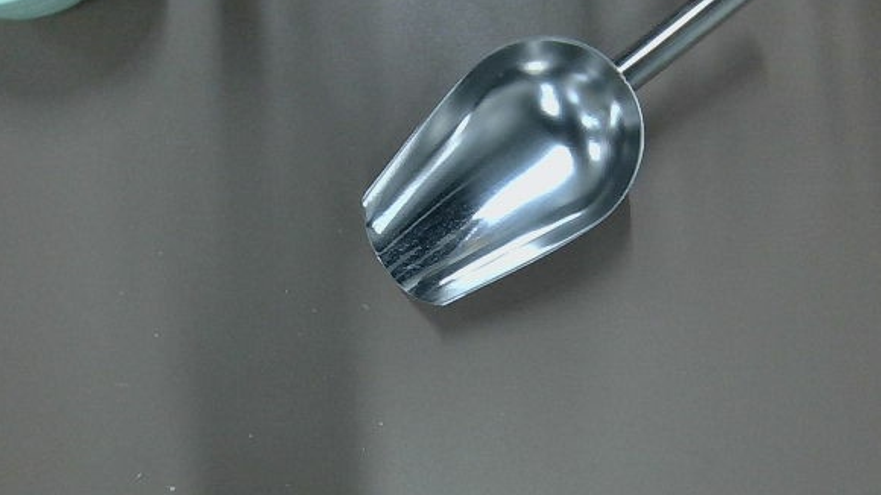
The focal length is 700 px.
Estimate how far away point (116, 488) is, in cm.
37.6
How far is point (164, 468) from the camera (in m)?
0.375
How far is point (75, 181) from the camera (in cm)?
38.1
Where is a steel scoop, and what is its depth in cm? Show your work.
Position in the image: (527, 155)
Edges: (516, 43), (638, 165)
Size in pixels = √((638 − 516)² + (165 − 43)²) = 173 px
Physical size ≈ 8.3 cm
Depth = focal length × physical size / size in pixels = 700 × 8.3 / 173 = 33.6 cm
